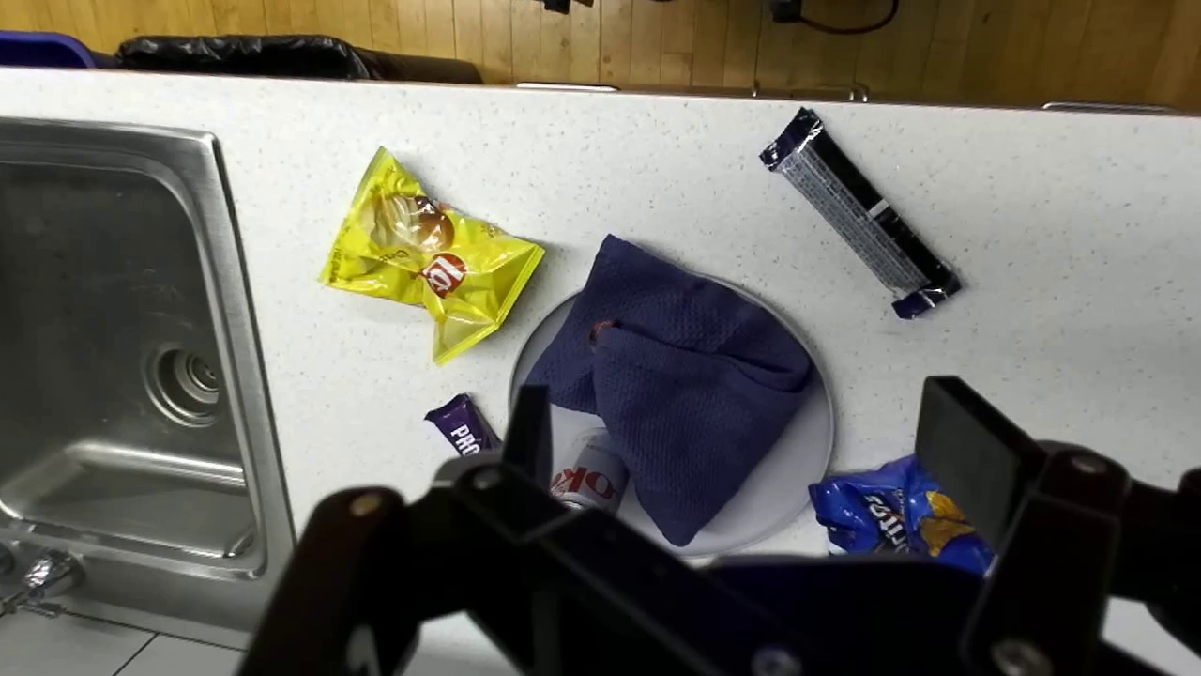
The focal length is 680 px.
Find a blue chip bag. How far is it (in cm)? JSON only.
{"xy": [886, 515], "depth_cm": 52.4}
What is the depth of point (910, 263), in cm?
46.8
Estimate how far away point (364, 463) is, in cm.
65.6
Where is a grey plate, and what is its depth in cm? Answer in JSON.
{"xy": [787, 470], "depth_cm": 55.7}
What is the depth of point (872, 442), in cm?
54.4
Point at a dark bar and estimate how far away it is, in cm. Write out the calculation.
Location: (871, 208)
Endpoints: (783, 131), (934, 306)
Size in pixels = √((934 - 783)² + (306 - 131)²) = 231 px
Physical size ≈ 16.1 cm
Depth = focal length · physical size / size in pixels = 680 · 16.1 / 231 = 47.4 cm
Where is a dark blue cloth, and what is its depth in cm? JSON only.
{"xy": [694, 405], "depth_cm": 52.4}
